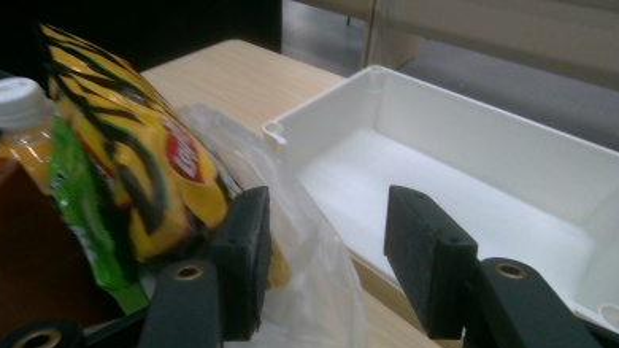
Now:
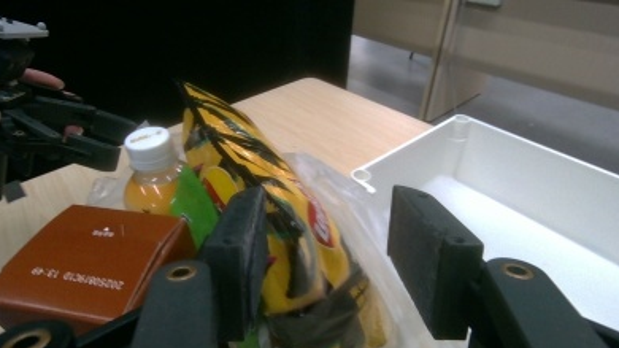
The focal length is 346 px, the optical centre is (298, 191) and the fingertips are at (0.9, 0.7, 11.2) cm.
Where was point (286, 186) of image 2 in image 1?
[138, 118]
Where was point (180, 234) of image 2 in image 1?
[9, 177]
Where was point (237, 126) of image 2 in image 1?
[100, 66]
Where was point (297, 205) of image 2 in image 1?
[146, 136]
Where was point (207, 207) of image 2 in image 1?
[80, 160]
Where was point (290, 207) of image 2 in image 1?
[134, 137]
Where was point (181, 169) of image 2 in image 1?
[55, 123]
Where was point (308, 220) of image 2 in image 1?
[164, 152]
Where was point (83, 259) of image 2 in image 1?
out of view
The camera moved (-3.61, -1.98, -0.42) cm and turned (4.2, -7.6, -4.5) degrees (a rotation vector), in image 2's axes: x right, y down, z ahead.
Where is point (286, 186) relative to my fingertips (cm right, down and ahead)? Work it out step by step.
Same point in image 1: (138, 118)
Lens distortion: small
Corrected for the turn = (138, 118) rotated by (-4.2, 7.6, 4.5) degrees = (197, 137)
Disparity in x = 197 - 286 = -89 px
Pixels from centre = 197 - 298 = -101 px
Depth = (focal length * move right - pixels from centre * move ahead) / disparity = (346 * (-3.61) - (-101) * (-0.42)) / (-89) = (-1249.06 - 42.42) / (-89) = -1291.48 / (-89) = 14.5 cm
Right of the camera = (x - centre x) * depth / focal length = (286 - 298) * 14.5 / 346 = -0.5 cm
Down from the camera = (y - centre y) * depth / focal length = (186 - 191) * 14.5 / 346 = -0.2 cm
Offset = (right, down, depth) - fingertips = (-0.5, -0.2, 14.5) - (0.9, 0.7, 11.2) = (-1.4, -0.9, 3.3) cm
Between the fingers? no
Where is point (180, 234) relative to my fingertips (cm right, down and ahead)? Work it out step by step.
Same point in image 1: (9, 177)
Lens distortion: small
Corrected for the turn = (9, 177) rotated by (-4.2, 7.6, 4.5) degrees = (81, 184)
Disparity in x = 81 - 180 = -99 px
Pixels from centre = 81 - 298 = -217 px
Depth = (focal length * move right - pixels from centre * move ahead) / disparity = (346 * (-3.61) - (-217) * (-0.42)) / (-99) = (-1249.06 - 91.14) / (-99) = -1340.2 / (-99) = 13.5 cm
Right of the camera = (x - centre x) * depth / focal length = (180 - 298) * 13.5 / 346 = -4.6 cm
Down from the camera = (y - centre y) * depth / focal length = (234 - 191) * 13.5 / 346 = 1.7 cm
Offset = (right, down, depth) - fingertips = (-4.6, 1.7, 13.5) - (0.9, 0.7, 11.2) = (-5.5, 1.0, 2.3) cm
Between the fingers? no
